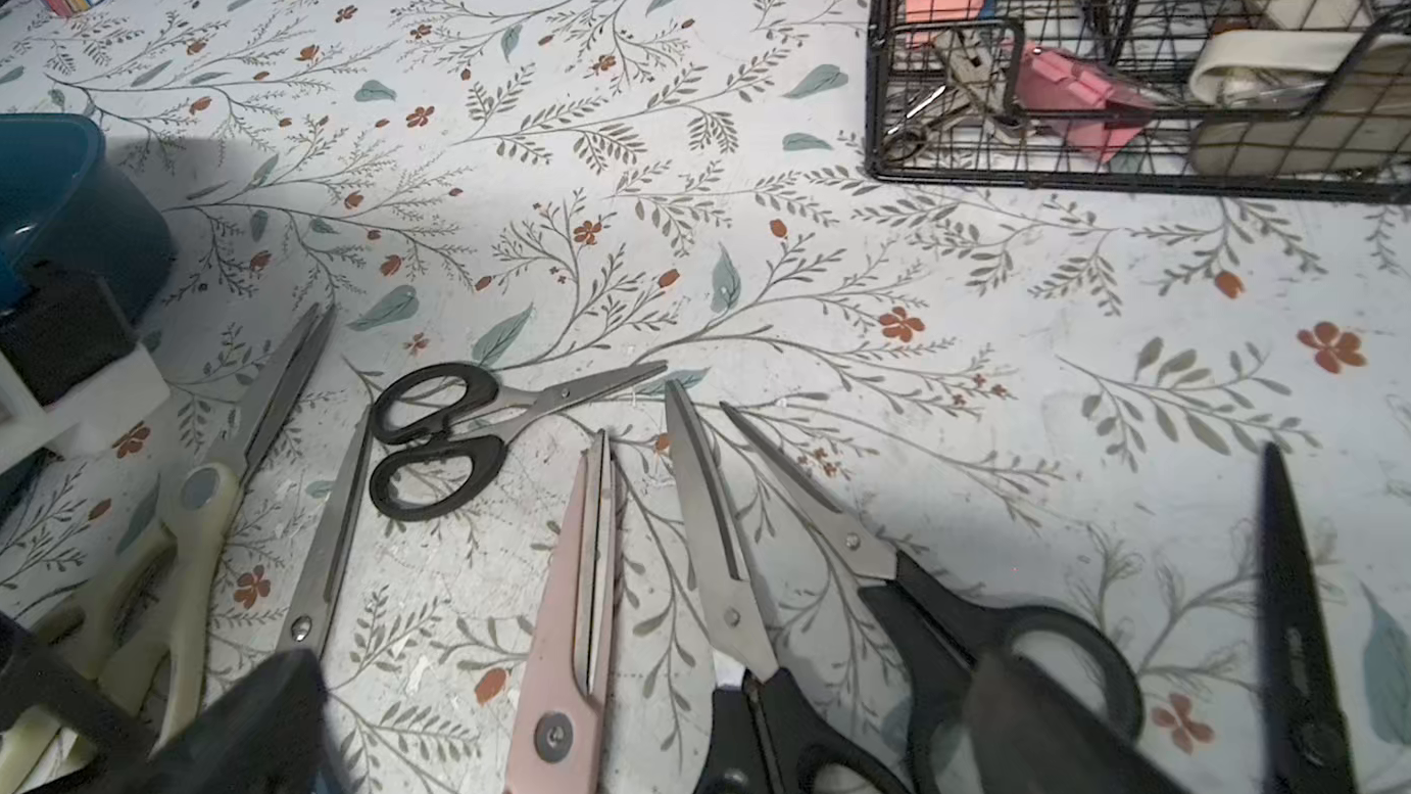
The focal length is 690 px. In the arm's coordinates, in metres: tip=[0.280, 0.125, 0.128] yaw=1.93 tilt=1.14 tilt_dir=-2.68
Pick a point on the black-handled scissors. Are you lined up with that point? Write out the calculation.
Black-handled scissors: at (775, 728)
Where the gripper would land if lowered vertically: (746, 781)
Offset right in the picture ≈ 0.009 m
Offset up in the picture ≈ 0.012 m
Picture right, in the arm's axes = (cos(yaw), sin(yaw)) = (cos(1.93), sin(1.93)) = (-0.352, 0.936)
Picture up, in the arm's axes = (-sin(yaw), cos(yaw)) = (-0.936, -0.352)
Move = offset right * picture right + offset up * picture up = 0.009 * (-0.352, 0.936) + 0.012 * (-0.936, -0.352) = (-0.014, 0.004) m
Goal = tip + move = (0.280, 0.125) + (-0.014, 0.004) = (0.266, 0.129) m
Length of the move = sqrt((-0.014)^2 + 0.004^2) = 0.015 m
Lined up (within 0.02 m)? 0.015 < 0.02, so yes
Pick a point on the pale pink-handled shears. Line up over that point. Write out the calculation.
Pale pink-handled shears: at (552, 738)
Where the gripper would land if lowered vertically: (746, 781)
Offset right in the picture ≈ -0.056 m
Offset up in the picture ≈ 0.011 m
Picture right, in the arm's axes = (cos(yaw), sin(yaw)) = (cos(1.93), sin(1.93)) = (-0.352, 0.936)
Picture up, in the arm's axes = (-sin(yaw), cos(yaw)) = (-0.936, -0.352)
Move = offset right * picture right + offset up * picture up = -0.056 * (-0.352, 0.936) + 0.011 * (-0.936, -0.352) = (0.009, -0.056) m
Goal = tip + move = (0.280, 0.125) + (0.009, -0.056) = (0.289, 0.069) m
Length of the move = sqrt(0.009^2 + (-0.056)^2) = 0.057 m
Lined up before moving (within 0.02 m)? 0.057 >= 0.02, so no
